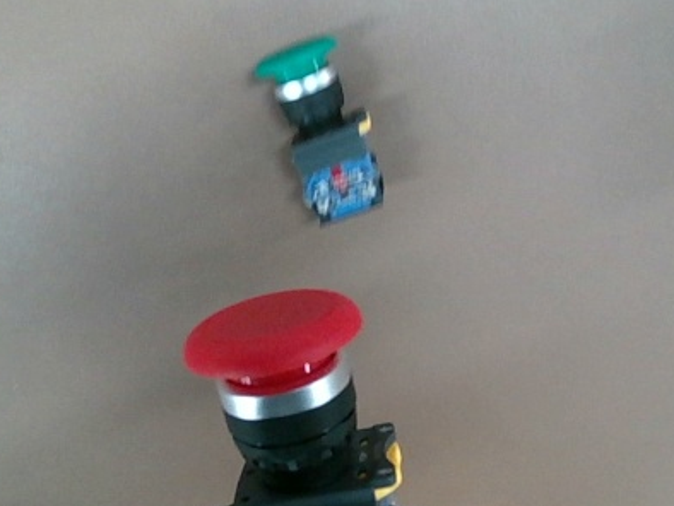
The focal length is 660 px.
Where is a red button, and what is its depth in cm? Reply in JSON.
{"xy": [272, 342], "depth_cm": 13.8}
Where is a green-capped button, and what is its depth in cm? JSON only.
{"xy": [298, 60], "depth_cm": 27.9}
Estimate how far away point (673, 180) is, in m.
0.331
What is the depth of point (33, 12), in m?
0.298
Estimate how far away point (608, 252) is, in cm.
34.7
